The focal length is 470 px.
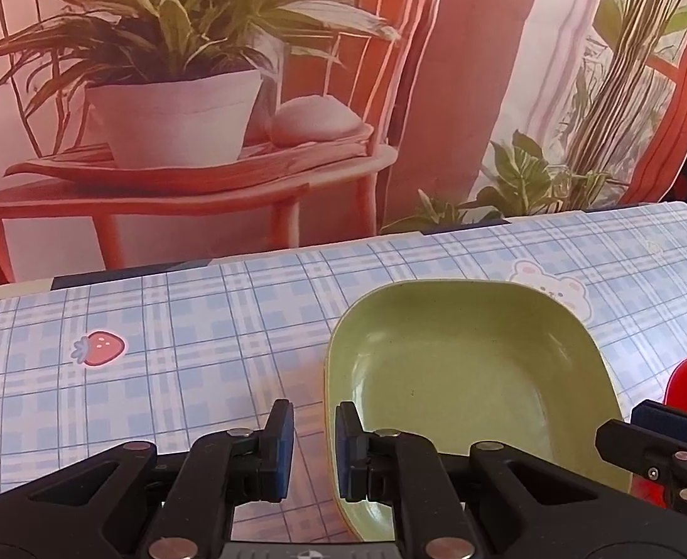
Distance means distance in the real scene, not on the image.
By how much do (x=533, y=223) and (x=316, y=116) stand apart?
0.211 m

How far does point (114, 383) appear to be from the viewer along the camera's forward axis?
22.0cm

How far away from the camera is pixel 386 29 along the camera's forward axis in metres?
0.356

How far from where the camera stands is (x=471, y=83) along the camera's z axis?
434mm

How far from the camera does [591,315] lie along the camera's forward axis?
0.982 feet

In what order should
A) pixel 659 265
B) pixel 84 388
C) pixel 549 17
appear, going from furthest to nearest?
pixel 549 17 > pixel 659 265 > pixel 84 388

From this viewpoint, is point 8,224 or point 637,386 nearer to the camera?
point 637,386

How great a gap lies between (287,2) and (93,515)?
35.4cm

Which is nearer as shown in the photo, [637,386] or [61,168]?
[637,386]

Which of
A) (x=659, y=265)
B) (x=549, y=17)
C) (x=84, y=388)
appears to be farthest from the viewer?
(x=549, y=17)

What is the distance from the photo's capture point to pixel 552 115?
0.495 metres

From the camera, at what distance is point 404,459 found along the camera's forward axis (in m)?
0.090

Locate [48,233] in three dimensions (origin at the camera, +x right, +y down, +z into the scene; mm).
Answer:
(-290, -48, 397)

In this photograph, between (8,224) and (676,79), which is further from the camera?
(676,79)

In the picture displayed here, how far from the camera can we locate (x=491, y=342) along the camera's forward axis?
239mm

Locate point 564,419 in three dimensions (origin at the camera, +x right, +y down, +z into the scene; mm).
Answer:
(112, 68, 210)

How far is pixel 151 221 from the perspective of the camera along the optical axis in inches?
16.61

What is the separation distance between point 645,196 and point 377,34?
1.749 feet

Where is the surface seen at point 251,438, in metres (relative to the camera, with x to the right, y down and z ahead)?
(-0.021, 0.036, 0.101)

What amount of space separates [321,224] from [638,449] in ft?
1.306

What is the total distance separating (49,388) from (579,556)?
24.8 centimetres

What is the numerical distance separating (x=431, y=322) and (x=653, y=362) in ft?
0.608

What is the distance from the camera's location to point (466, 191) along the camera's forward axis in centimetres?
54.7
